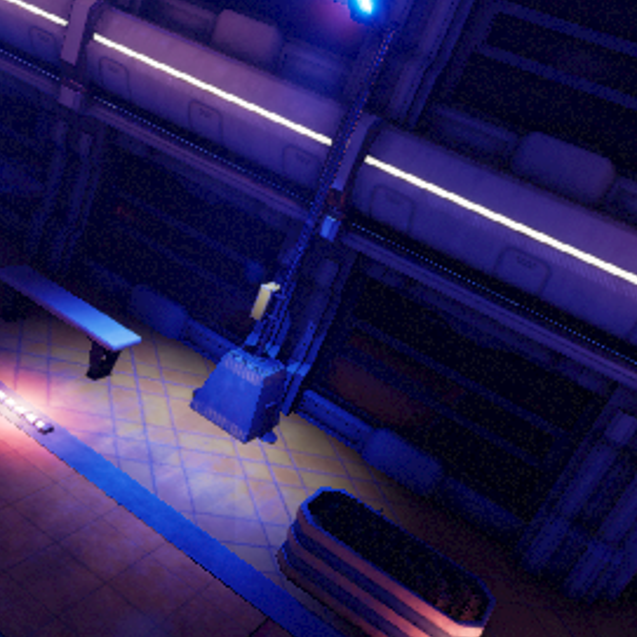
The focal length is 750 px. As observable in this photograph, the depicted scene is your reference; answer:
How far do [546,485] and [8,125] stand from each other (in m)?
11.5

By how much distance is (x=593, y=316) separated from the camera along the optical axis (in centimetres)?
936

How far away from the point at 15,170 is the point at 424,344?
867 cm

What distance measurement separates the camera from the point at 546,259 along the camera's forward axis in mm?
9312

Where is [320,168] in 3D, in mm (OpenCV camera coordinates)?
(-26, -2007, 10327)

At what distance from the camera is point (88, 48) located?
455 inches

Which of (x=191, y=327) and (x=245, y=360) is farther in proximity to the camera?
(x=191, y=327)

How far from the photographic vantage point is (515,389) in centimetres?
1100

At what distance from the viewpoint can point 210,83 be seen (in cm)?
1082

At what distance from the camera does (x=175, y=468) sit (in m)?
9.46

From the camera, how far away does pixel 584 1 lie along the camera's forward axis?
32.7 feet

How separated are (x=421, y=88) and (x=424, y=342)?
141 inches

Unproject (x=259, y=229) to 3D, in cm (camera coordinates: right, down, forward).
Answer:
(-102, -143, 1228)

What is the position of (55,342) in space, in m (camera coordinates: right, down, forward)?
(-4.09, 0.37, 11.18)

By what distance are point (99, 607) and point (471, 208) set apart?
20.7ft

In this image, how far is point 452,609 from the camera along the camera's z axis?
311 inches

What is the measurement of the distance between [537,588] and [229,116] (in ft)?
25.4

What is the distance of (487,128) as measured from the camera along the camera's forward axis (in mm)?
10388

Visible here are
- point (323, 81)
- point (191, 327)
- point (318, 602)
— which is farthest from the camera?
point (191, 327)

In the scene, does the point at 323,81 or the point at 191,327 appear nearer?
the point at 323,81

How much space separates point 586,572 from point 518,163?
5.47 m

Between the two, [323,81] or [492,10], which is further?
[323,81]

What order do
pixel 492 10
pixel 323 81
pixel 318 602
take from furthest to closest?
pixel 323 81 > pixel 492 10 > pixel 318 602
